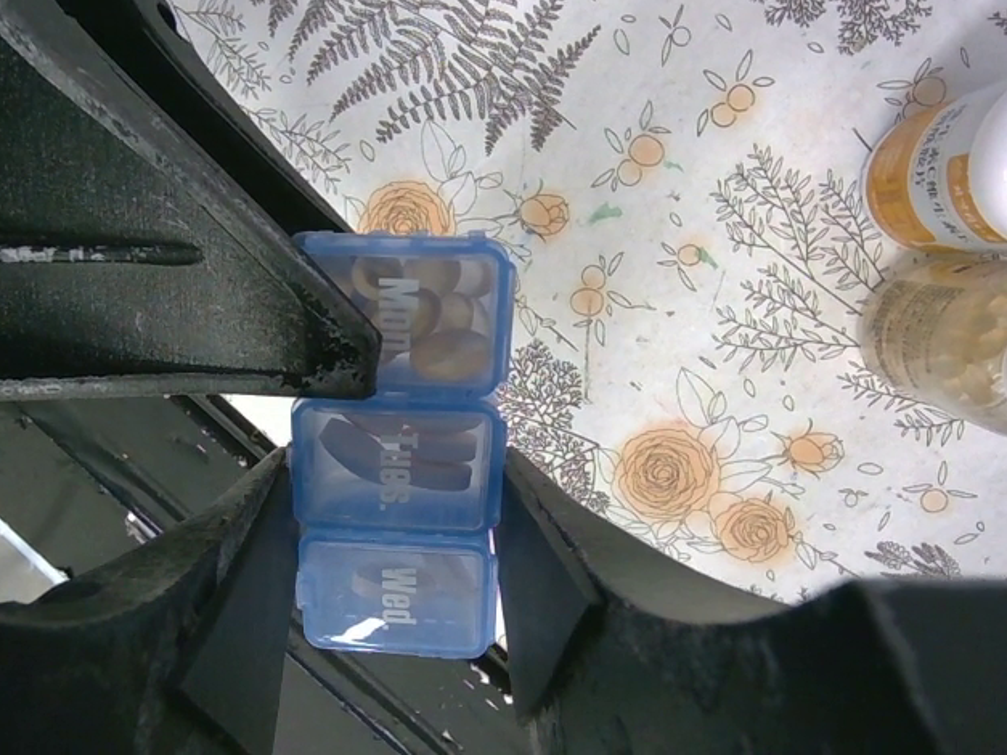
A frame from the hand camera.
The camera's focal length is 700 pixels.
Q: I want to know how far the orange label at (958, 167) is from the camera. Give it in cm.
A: It's roughly 19 cm from the lens.
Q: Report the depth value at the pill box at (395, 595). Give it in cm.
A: 13 cm or so.
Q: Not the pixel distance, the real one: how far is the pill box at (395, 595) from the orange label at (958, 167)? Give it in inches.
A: Roughly 7 in.
